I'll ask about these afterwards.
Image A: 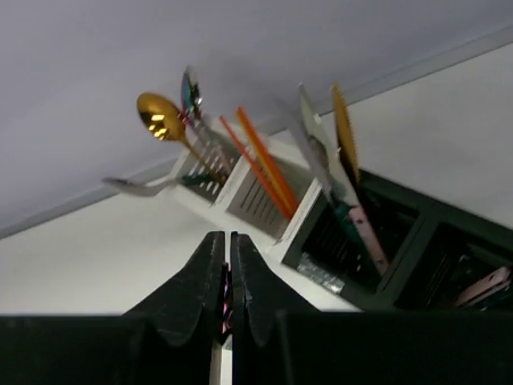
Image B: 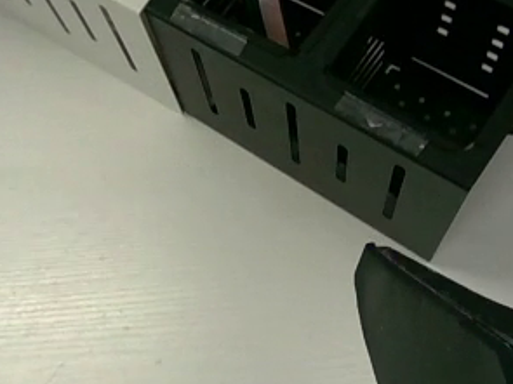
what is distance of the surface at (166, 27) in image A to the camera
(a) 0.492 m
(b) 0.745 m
(a)
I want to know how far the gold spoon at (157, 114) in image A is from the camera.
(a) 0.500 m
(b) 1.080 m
(a)
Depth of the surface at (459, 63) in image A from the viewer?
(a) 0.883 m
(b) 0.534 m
(b)
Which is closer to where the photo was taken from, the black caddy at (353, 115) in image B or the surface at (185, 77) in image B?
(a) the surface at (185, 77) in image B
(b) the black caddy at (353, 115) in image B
(b)
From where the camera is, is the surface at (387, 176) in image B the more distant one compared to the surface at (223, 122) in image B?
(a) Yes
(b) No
(b)
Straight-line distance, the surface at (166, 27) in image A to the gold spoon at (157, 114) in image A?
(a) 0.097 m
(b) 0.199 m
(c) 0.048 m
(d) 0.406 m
(a)
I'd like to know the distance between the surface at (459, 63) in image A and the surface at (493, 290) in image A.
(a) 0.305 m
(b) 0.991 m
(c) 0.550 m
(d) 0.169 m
(a)
